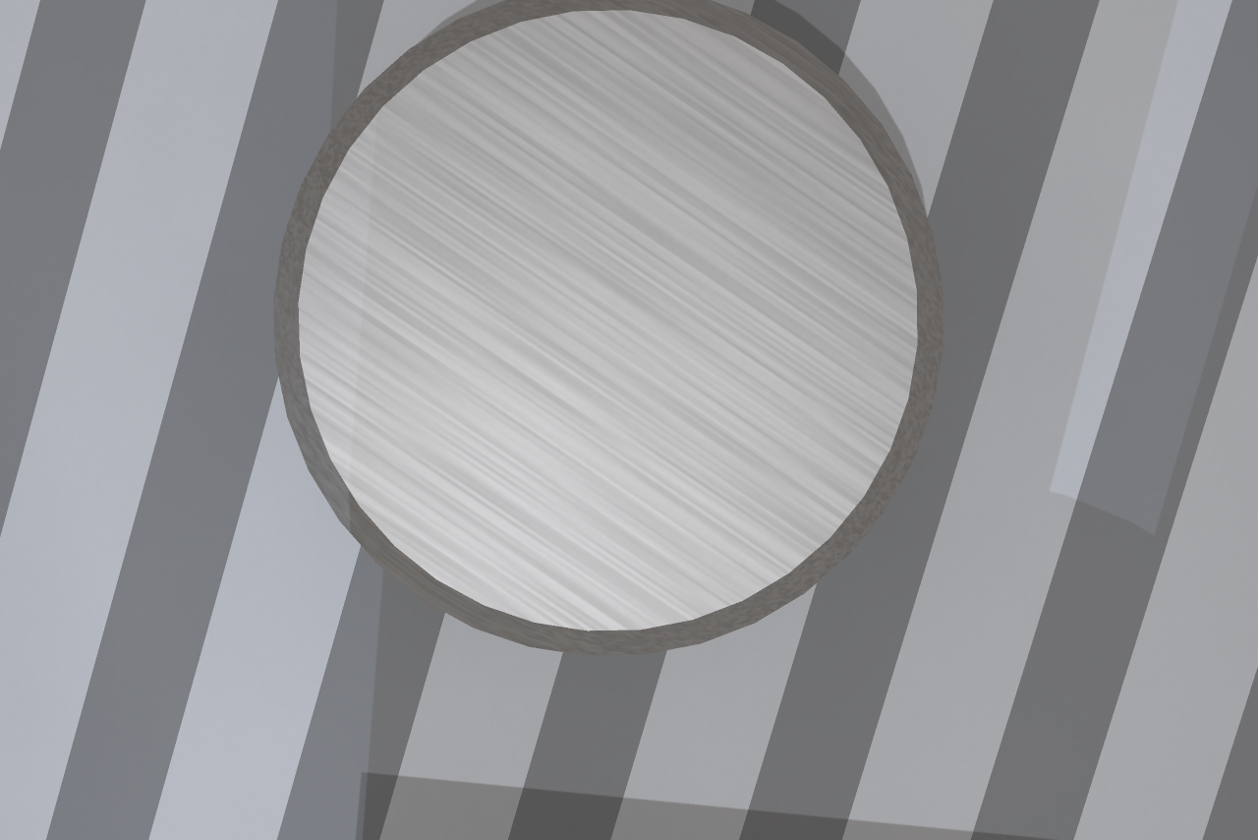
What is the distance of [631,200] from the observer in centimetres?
19.7

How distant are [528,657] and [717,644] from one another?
0.028 metres

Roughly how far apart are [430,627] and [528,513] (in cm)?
4.4

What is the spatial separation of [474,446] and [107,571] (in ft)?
0.232

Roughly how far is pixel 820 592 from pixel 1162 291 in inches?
2.61

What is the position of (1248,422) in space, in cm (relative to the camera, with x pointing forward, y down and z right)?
(23.3, 0.0, 9.1)

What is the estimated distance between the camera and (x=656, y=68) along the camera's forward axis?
196 mm

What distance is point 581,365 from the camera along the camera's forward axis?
7.80 inches

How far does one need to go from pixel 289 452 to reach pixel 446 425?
4.5cm

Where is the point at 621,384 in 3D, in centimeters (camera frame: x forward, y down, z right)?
(19.8, -0.4, -0.1)

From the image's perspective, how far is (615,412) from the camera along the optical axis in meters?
0.198

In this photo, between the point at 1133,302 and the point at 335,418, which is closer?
the point at 335,418

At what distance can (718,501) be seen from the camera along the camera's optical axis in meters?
0.199

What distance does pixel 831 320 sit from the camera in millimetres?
198

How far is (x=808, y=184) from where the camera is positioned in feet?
0.645

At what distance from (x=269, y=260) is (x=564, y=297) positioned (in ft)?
0.187

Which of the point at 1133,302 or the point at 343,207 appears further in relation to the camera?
the point at 1133,302

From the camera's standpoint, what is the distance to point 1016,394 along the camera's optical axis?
0.765 feet

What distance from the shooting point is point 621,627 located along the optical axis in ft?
0.656

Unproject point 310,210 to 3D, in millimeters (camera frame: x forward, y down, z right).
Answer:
(198, -26, -40)

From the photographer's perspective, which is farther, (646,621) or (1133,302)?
(1133,302)
